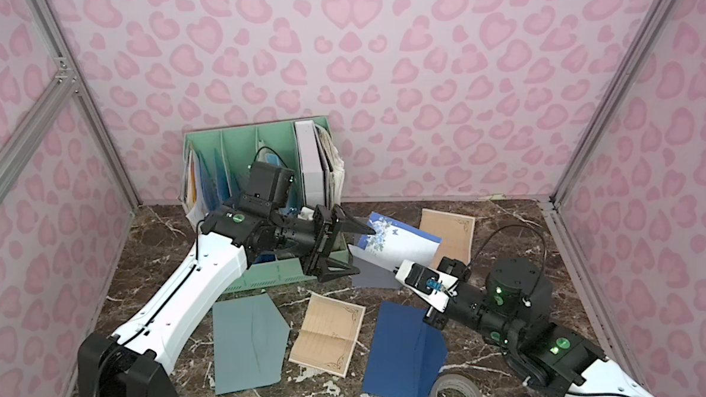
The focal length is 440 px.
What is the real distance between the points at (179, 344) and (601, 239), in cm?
106.0
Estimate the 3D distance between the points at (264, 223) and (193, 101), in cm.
57.7
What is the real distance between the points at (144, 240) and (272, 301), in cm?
39.7
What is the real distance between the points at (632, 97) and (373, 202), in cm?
63.8
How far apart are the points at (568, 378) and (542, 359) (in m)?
0.033
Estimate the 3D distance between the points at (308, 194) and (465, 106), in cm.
43.8
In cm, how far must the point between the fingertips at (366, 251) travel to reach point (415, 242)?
8.2
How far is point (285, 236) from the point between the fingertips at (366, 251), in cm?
14.6
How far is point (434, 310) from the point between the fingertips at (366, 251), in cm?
16.4
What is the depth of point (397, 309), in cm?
101.8
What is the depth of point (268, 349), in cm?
95.3
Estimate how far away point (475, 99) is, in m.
1.041
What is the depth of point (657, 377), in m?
0.929
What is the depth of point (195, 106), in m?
1.055
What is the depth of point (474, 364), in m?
0.933
